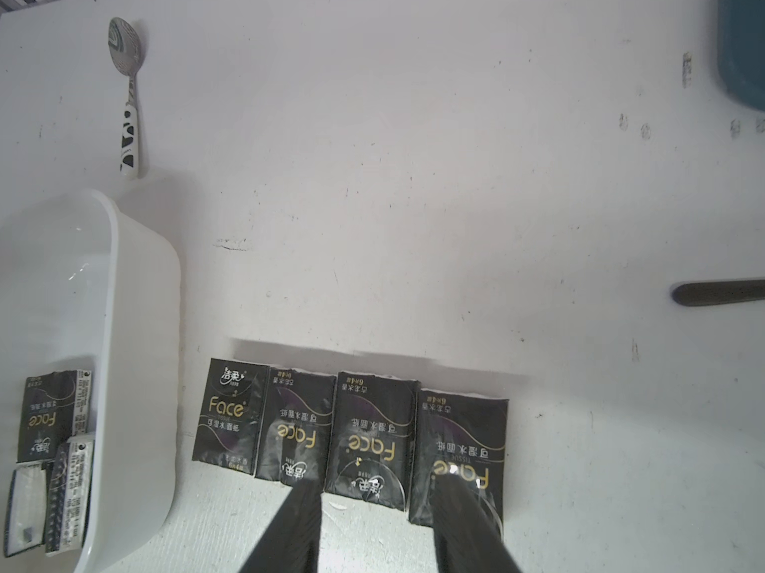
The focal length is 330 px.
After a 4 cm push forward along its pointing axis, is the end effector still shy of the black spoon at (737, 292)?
yes
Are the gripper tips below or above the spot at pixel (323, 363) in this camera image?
The gripper tips appear below the spot at pixel (323, 363) in the camera image.
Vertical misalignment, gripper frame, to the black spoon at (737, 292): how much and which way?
Offset is 1.7 cm up.
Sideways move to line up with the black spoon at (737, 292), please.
About 18.3 cm to the right.
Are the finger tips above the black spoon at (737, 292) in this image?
No.
